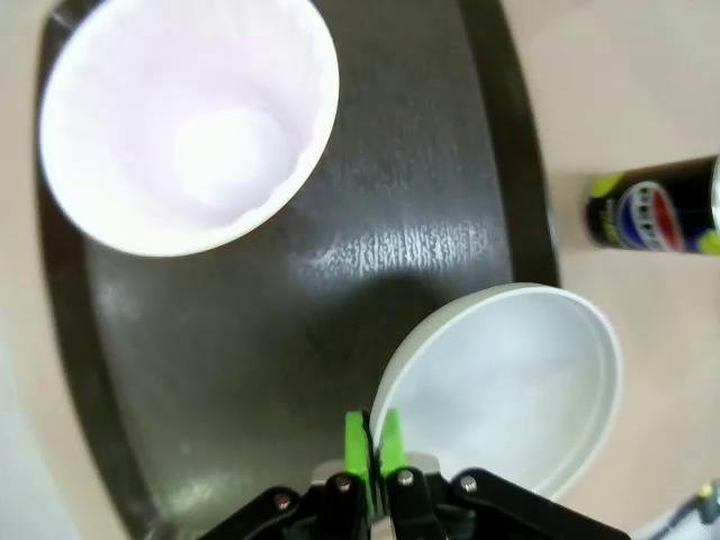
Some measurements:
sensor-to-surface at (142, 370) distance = 20.4 centimeters
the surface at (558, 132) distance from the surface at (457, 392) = 18.9 centimeters
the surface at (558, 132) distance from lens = 23.7 centimeters
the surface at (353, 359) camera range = 22.4 centimeters
